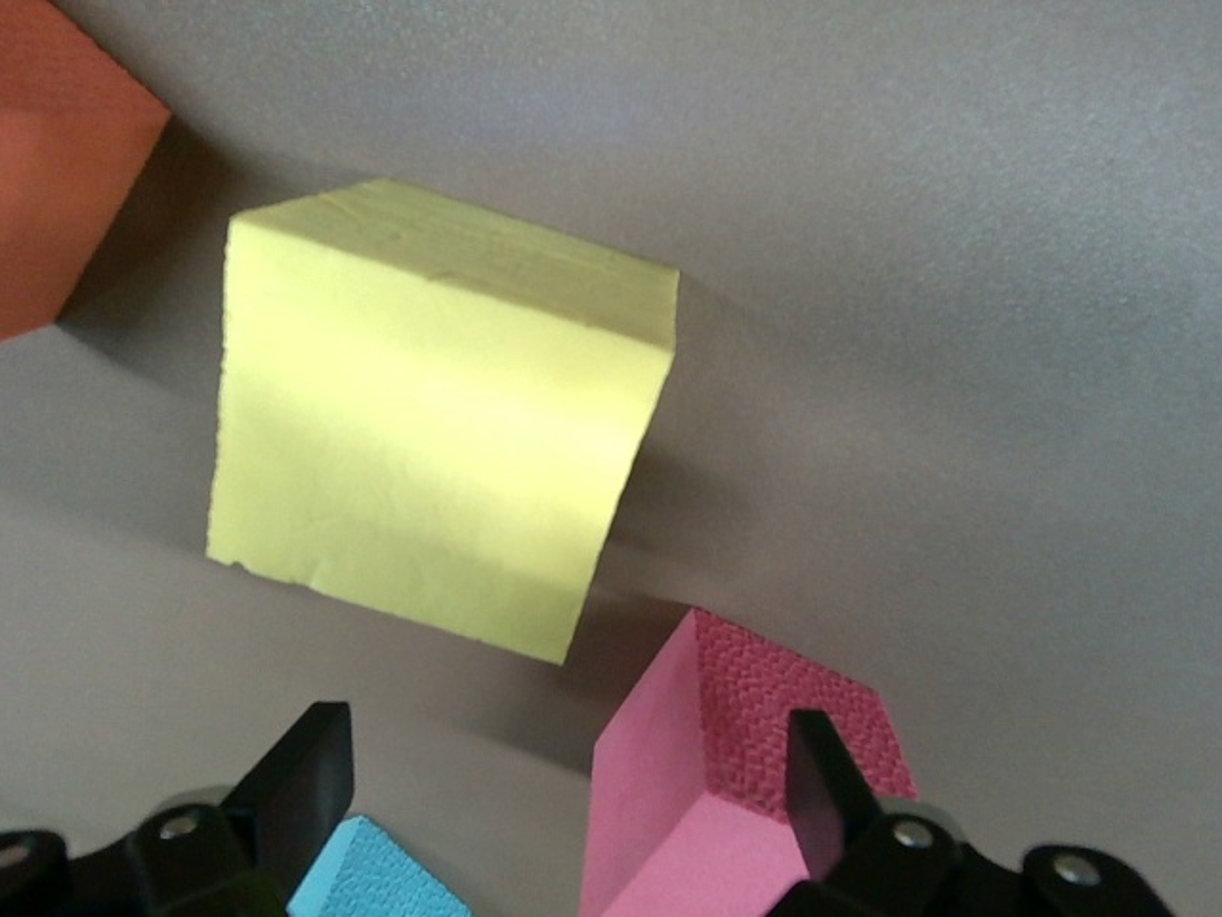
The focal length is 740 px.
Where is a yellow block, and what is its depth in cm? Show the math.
Location: (440, 419)
Edges: (224, 347), (631, 470)
Size in the image = √((631 - 224)² + (470 - 347)²) = 425 px
Actual size ≈ 6.2 cm
Distance = focal length · actual size / size in the image = 740 · 6.2 / 425 = 10.8 cm
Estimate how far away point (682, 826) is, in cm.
14.7
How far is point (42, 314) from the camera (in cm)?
16.5
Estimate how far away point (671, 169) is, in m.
0.148
